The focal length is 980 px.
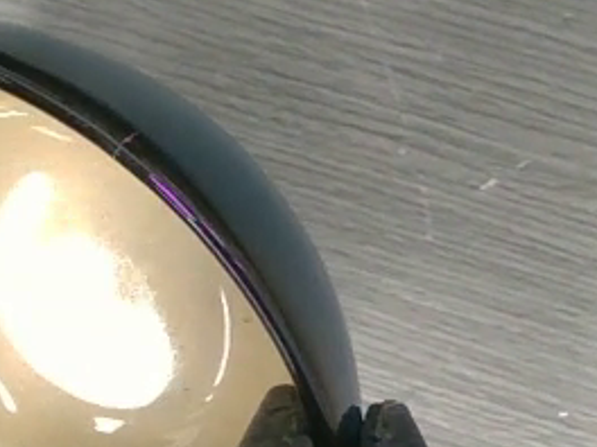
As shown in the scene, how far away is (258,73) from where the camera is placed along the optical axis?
286 mm

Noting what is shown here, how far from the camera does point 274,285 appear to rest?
0.116m

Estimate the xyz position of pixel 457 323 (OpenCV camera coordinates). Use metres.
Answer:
(0.048, 0.030, 0.286)

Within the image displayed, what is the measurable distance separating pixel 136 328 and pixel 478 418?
15.3 cm

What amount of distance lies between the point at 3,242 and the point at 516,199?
0.516ft

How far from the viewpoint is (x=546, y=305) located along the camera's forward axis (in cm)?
28.0

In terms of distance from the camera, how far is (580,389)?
0.282 meters

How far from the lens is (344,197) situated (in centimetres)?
28.7

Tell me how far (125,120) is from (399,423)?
5.2 cm

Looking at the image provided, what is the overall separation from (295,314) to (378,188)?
170mm

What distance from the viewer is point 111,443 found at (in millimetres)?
171

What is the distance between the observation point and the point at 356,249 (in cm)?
28.9

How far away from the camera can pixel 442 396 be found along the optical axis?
0.290 m

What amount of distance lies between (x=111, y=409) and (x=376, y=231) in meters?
0.132

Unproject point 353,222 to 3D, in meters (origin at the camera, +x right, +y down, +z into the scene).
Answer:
(0.017, 0.000, 0.287)

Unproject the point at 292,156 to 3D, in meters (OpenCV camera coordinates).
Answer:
(-0.001, -0.019, 0.288)

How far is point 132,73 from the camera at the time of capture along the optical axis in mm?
132
